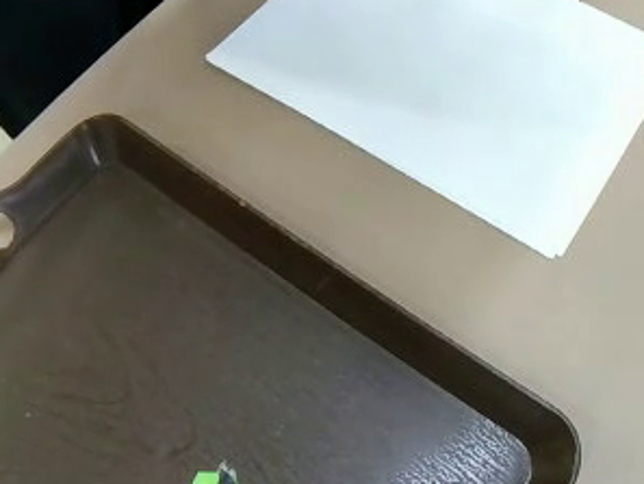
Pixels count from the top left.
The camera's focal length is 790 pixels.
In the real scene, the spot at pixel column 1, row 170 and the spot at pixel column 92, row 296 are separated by 13.2 cm, point to point.
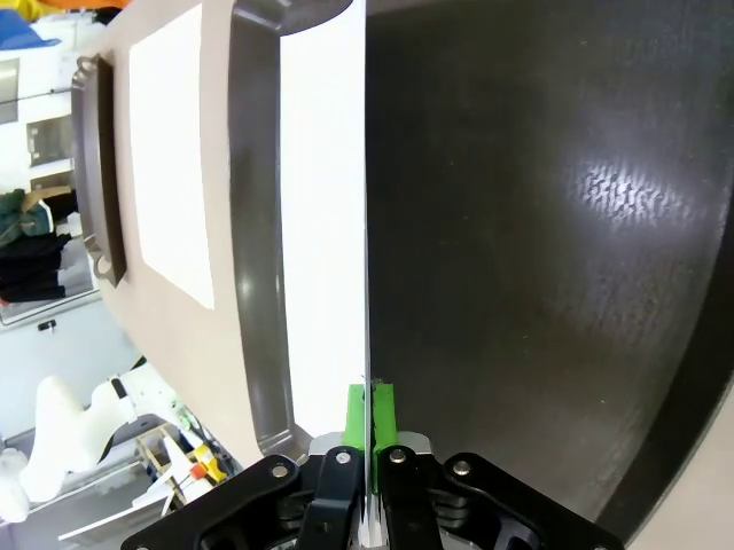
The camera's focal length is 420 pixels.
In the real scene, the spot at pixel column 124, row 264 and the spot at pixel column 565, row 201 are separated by 66.8 cm, point to point.
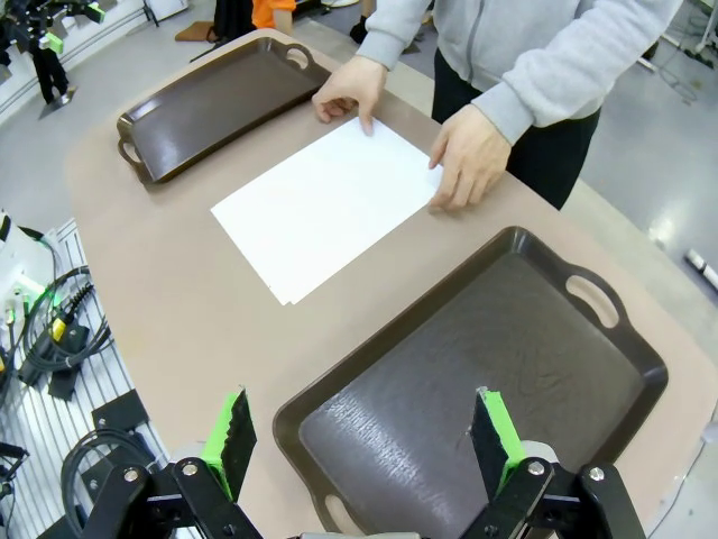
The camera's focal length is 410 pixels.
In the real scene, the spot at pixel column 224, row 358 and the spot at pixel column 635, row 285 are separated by 54.3 cm, point to point.
